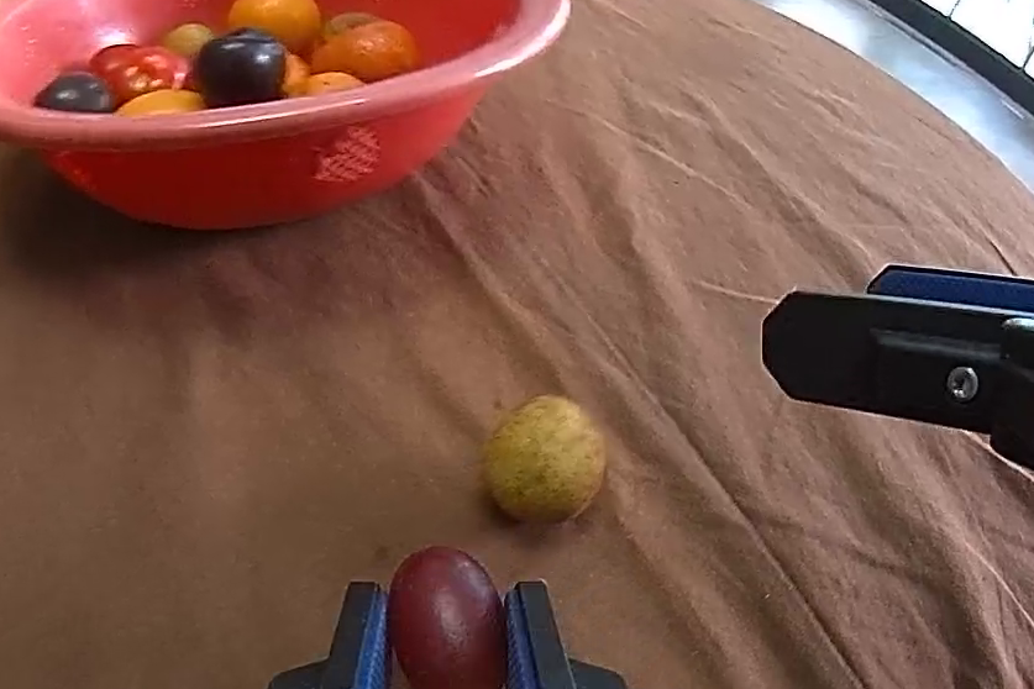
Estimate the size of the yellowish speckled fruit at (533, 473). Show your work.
Actual span ≈ 2.5 cm
Endpoints: (500, 507), (589, 418)
Apparent span = sqrt((589 - 500)^2 + (507 - 418)^2) = 126 px
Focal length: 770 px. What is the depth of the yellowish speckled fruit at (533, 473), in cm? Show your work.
Distance = focal length * actual span / apparent span = 770 * 2.5 / 126 = 15.3 cm
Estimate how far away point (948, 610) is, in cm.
15.0
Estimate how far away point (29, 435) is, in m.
0.164
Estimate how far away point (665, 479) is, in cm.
16.9
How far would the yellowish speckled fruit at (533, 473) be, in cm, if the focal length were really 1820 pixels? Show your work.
Distance = focal length * actual span / apparent span = 1820 * 2.5 / 126 = 36.1 cm
